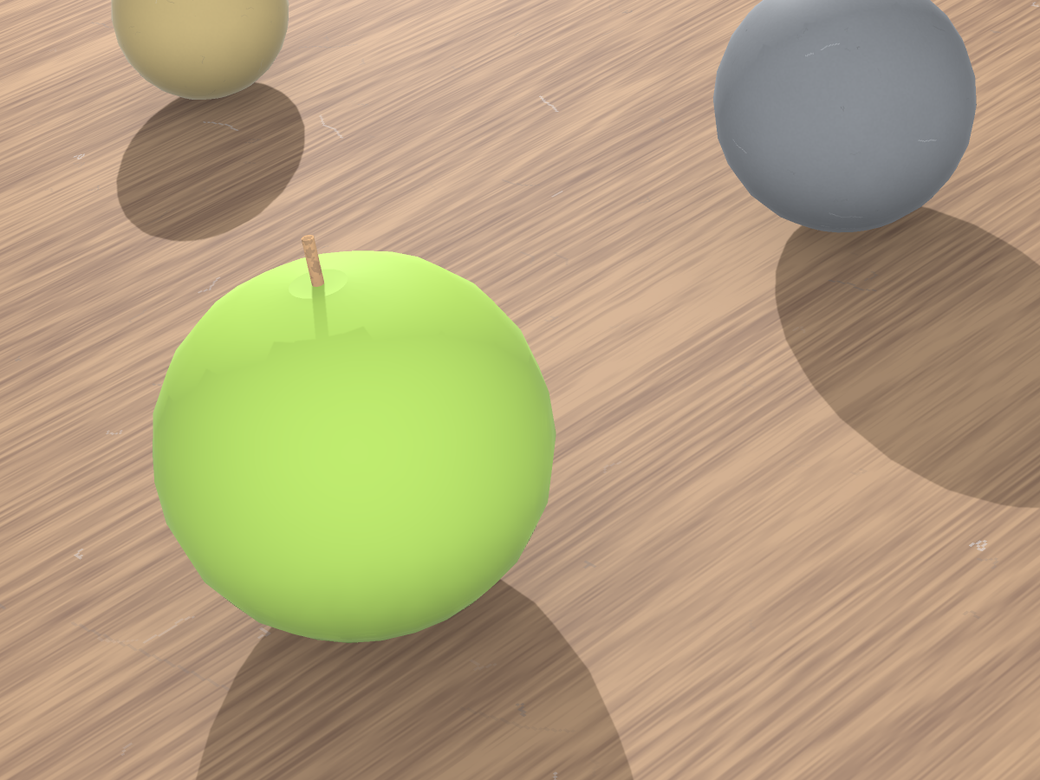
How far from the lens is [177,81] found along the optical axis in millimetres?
696

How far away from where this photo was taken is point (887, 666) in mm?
423

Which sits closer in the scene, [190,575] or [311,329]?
[311,329]

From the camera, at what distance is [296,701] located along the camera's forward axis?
17.41 inches

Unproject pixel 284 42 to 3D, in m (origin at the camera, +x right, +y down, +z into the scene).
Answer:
(-0.081, -0.119, 0.752)

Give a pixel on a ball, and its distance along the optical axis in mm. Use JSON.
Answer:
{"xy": [844, 108], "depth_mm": 532}

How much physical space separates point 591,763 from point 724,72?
0.694 ft

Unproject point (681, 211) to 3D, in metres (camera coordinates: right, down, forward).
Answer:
(0.044, -0.049, 0.599)

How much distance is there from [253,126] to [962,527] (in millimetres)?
315

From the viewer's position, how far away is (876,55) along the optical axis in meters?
0.532

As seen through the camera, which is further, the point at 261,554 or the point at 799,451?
the point at 799,451

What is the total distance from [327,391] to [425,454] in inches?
0.87

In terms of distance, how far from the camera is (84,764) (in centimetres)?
43.5

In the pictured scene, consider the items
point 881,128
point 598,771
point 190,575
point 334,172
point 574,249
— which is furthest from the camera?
point 334,172

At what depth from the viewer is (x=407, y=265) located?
0.439m

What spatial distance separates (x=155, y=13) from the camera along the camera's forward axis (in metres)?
0.683

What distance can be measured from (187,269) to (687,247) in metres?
0.142

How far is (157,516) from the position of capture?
50.9 cm
